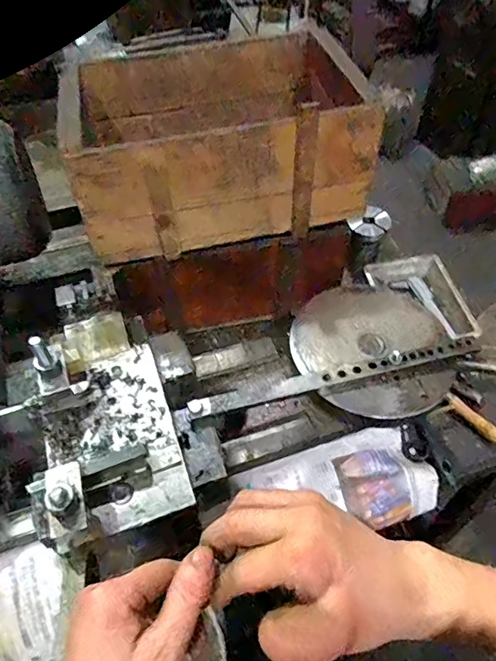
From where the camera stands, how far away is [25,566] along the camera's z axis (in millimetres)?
543

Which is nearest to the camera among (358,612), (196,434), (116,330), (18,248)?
(358,612)

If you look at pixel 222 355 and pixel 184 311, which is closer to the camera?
pixel 222 355

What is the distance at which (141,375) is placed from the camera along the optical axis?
488mm

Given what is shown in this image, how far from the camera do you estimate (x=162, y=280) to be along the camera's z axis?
678 mm

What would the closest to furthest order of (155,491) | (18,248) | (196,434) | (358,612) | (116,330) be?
1. (358,612)
2. (155,491)
3. (196,434)
4. (116,330)
5. (18,248)

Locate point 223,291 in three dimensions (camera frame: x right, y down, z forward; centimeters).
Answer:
(-3.6, -5.7, 72.2)

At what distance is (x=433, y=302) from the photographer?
766 millimetres

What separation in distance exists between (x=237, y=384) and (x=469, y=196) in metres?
1.844

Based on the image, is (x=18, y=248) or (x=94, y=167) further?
(x=18, y=248)

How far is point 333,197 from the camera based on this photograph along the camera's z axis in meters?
0.618

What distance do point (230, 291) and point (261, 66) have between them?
0.323 m

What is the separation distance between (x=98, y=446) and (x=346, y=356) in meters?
0.286

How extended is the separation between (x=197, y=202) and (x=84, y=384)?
0.255 m

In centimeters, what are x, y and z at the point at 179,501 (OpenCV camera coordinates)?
(-5.6, 14.0, 40.5)

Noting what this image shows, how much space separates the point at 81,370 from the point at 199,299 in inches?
10.79

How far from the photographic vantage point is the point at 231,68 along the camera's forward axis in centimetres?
69.2

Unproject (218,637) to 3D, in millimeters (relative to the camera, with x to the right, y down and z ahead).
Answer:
(-22, 231, 370)

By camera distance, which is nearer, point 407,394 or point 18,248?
point 407,394

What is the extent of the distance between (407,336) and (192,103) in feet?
1.466

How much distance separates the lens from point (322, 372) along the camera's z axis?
54.0 centimetres

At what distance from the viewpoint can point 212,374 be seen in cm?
59.4

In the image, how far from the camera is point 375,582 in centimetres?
26.7
